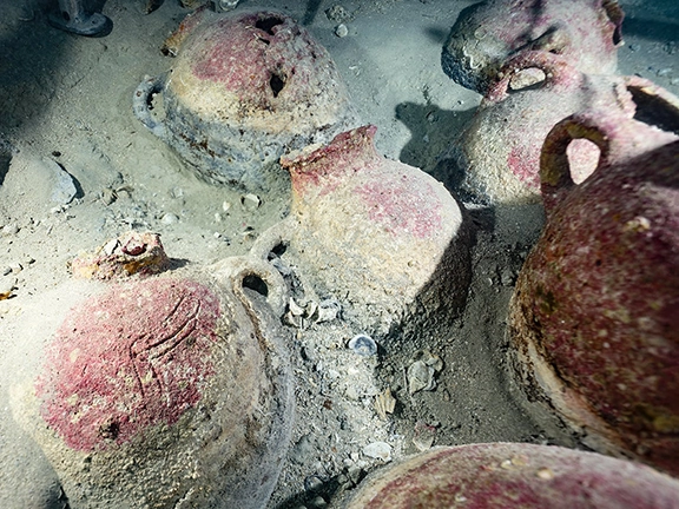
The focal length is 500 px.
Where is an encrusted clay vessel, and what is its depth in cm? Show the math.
Pixel: (245, 97)
Opposite edges: (137, 113), (342, 83)
Span in pixels = √((342 - 137)² + (113 - 83)²) = 207 px
Actual span ≈ 38.1 cm
Depth = focal length × actual span / span in pixels = 500 × 38.1 / 207 = 92.0 cm
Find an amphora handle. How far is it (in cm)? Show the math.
Pixel: (528, 61)
Opposite edges: (490, 85), (569, 64)
Span in pixels = √((569 - 490)² + (85 - 64)²) = 82 px
Actual span ≈ 14.0 cm
Depth = focal length × actual span / span in pixels = 500 × 14.0 / 82 = 85.4 cm
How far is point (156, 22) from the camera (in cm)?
125.2
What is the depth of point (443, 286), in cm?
69.0
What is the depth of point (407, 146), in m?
1.18
